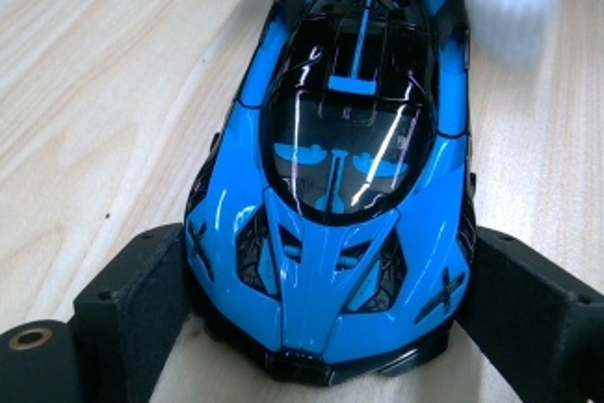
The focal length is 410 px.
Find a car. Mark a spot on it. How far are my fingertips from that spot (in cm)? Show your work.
Where the fingertips would meet: pixel (318, 249), depth ≈ 11.4 cm
Car: pixel (329, 221), depth ≈ 8.3 cm
Ahead = object depth - fingertip depth = 8.3 - 11.4 = -3.1 cm
Right of the fingertips ≈ 0.0 cm
Down from the fingertips ≈ -0.8 cm
Distance = √(ahead² + right² + down²) = √((-3.1)² + 0.0² + (-0.8)²) = 3.2 cm
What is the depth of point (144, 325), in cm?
7.0
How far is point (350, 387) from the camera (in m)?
0.098
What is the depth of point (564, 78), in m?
0.141
